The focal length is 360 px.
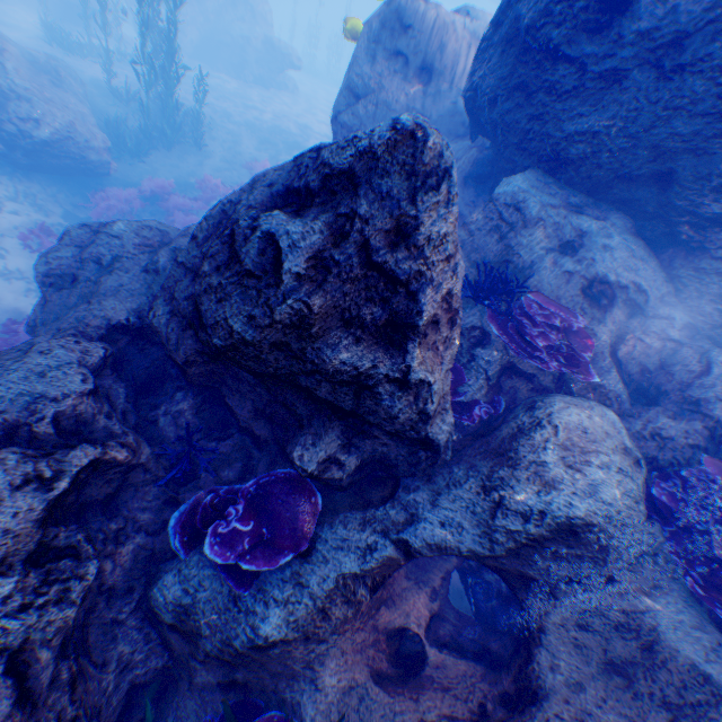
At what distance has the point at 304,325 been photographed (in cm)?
282

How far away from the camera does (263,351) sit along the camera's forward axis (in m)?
2.93

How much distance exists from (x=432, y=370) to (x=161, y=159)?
18.4m

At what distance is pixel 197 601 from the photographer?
10.5 feet

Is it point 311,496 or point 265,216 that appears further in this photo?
point 311,496

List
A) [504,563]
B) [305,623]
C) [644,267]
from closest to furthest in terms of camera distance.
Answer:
[305,623] < [504,563] < [644,267]

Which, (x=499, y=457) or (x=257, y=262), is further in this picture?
(x=499, y=457)

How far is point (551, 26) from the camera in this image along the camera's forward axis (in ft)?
16.9

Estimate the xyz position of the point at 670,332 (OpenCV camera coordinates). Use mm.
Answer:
(4540, -422, 5293)

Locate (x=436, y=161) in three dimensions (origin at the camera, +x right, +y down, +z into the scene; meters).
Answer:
(0.58, -1.55, 2.81)

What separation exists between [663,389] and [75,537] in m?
6.95

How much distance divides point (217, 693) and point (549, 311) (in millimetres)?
5481

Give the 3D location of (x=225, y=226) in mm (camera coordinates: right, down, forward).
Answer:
(-1304, -1293, 3463)

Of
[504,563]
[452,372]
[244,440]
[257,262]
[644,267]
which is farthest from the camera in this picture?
[644,267]

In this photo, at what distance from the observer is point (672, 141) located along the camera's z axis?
15.6 feet

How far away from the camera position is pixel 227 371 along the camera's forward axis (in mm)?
3824

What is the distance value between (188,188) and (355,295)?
51.4 feet

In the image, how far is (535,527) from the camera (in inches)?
129

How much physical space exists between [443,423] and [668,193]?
4834 millimetres

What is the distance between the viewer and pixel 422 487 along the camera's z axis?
3.86 meters

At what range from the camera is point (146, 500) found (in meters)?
3.80

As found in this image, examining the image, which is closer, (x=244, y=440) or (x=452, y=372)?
(x=244, y=440)

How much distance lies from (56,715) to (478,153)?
9.45 meters
